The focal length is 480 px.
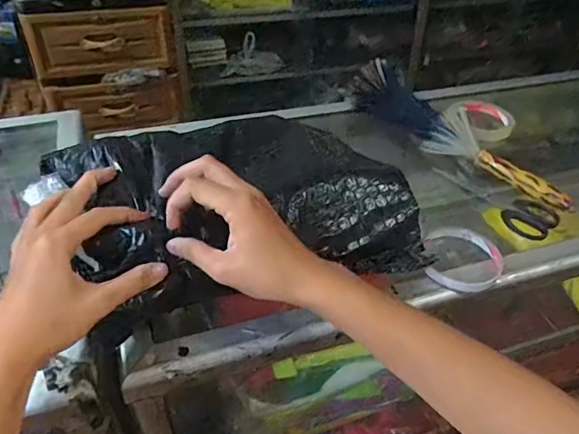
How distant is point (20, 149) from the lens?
581 millimetres

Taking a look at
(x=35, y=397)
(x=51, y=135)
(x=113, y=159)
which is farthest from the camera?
(x=51, y=135)

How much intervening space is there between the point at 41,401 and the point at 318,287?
0.212 m

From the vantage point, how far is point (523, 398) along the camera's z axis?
31.9cm

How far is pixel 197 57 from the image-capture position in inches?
70.80

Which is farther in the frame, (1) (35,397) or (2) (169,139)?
(2) (169,139)

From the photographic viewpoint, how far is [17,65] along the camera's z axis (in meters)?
1.780

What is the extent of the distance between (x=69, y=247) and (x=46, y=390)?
0.354ft

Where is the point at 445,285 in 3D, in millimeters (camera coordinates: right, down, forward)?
(149, 66, 461)

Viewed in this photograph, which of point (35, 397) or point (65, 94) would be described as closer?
point (35, 397)

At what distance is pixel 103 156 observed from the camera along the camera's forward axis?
1.311 ft

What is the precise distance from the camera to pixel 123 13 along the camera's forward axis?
4.725ft

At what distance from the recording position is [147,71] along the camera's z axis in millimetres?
1528

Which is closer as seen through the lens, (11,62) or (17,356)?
(17,356)

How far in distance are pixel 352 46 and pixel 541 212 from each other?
1545 mm

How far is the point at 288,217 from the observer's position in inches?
16.63

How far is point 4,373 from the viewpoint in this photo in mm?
284

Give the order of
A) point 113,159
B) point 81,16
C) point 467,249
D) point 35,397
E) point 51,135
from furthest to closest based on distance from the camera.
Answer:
point 81,16
point 51,135
point 467,249
point 113,159
point 35,397

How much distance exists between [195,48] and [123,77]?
36.0cm

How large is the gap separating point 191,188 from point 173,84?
1.350 m

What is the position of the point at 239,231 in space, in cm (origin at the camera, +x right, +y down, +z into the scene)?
(-3.5, 1.0, 33.5)

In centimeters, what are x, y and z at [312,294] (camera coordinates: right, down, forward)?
(1.6, 5.4, 33.8)

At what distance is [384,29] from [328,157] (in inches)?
64.75
